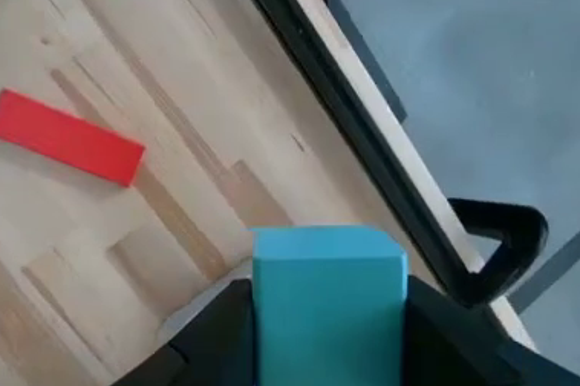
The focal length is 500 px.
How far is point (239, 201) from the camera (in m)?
0.354
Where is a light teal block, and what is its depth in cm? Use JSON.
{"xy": [328, 268], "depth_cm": 9.3}
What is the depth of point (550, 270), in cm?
148.6
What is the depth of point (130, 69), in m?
0.329
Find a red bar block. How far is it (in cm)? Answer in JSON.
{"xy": [28, 123], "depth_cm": 30.2}
